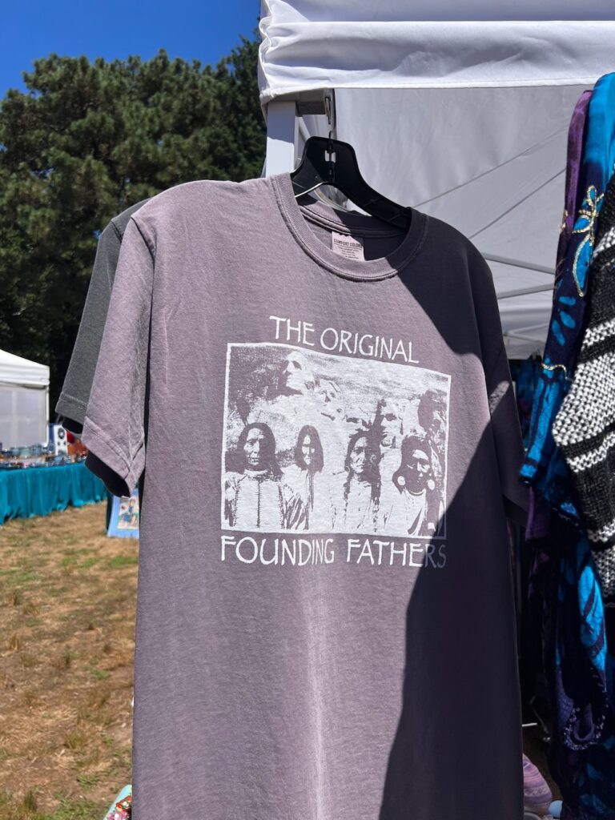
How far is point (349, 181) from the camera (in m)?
1.33
